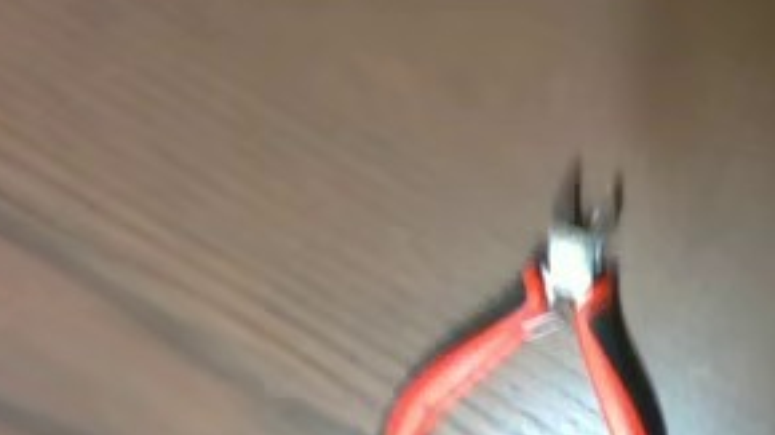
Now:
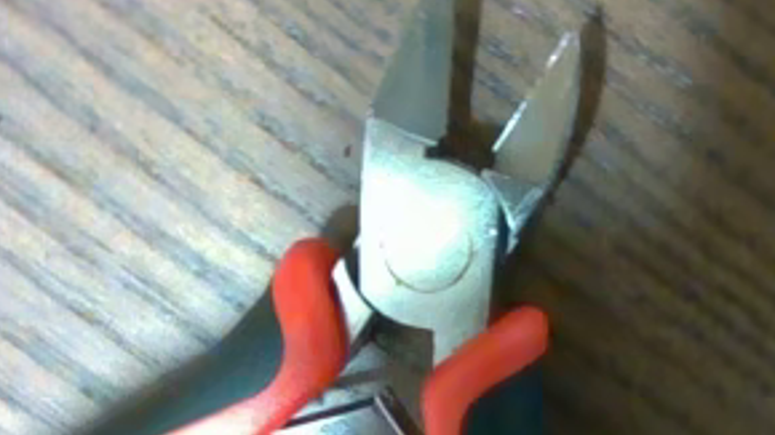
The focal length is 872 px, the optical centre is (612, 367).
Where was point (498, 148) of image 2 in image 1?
[591, 221]
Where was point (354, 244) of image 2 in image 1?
[546, 260]
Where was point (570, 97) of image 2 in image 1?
[614, 201]
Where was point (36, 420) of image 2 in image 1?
[431, 338]
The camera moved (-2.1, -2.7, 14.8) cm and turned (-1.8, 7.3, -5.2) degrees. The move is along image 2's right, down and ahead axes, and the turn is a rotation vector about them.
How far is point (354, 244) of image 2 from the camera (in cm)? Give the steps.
Match in image 1: (546, 260)
Lens distortion: small
Without the rotation = (546, 260) rotated by (1.8, -7.3, 5.2) degrees = (444, 219)
Disparity in x = 444 − 354 = 90 px
Pixels from centre = 444 − 612 = -168 px
Depth = (focal length × move right − pixels from centre × move ahead) / disparity = (872 × (-2.1) − (-168) × 14.8) / 90 = (-1831.2 − (-2486.4)) / 90 = 655.2 / 90 = 7.3 cm
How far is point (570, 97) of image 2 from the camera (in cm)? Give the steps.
Match in image 1: (614, 201)
Lens distortion: small
Without the rotation = (614, 201) rotated by (1.8, -7.3, 5.2) degrees = (519, 167)
Disparity in y = 167 − 97 = 70 px
Pixels from centre = 167 − 367 = -200 px
Depth = (focal length × move down − pixels from centre × move ahead) / disparity = (872 × (-2.7) − (-200) × 14.8) / 70 = (-2354.4 − (-2960)) / 70 = 605.6 / 70 = 8.7 cm
